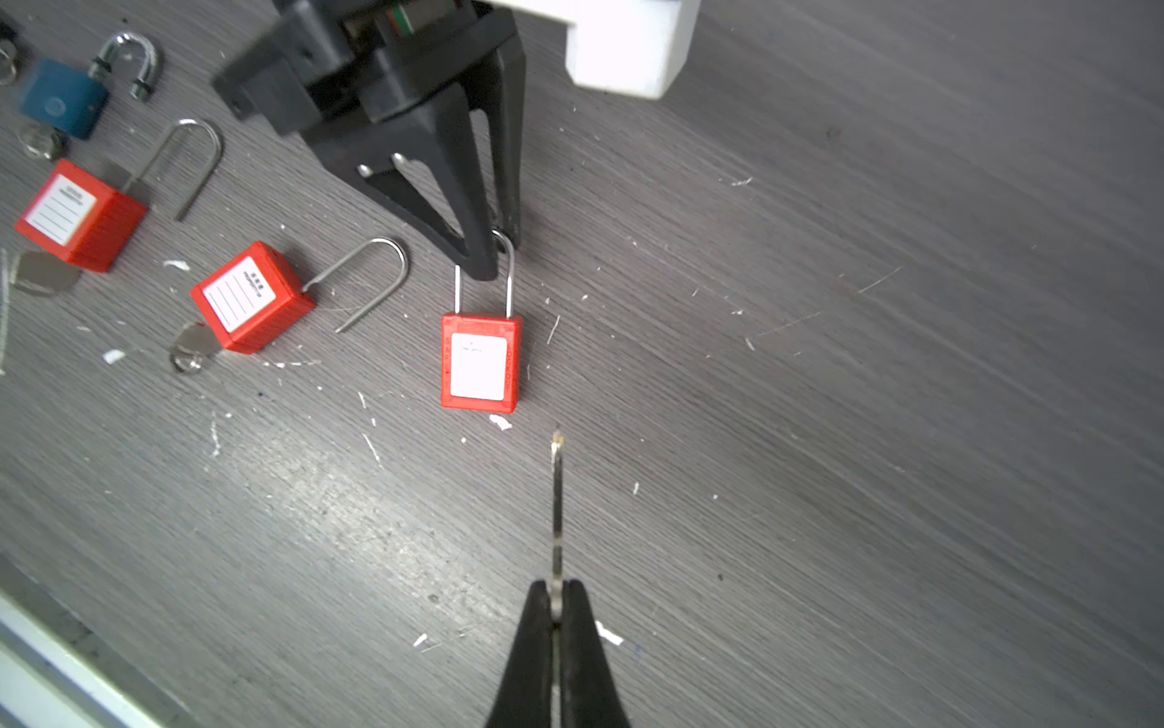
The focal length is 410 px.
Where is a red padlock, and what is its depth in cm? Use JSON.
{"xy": [479, 340], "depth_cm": 21.0}
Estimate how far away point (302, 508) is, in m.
0.226
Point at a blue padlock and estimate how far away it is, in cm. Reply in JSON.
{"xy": [74, 92], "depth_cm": 24.2}
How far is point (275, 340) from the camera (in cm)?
23.6
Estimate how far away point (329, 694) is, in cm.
21.6
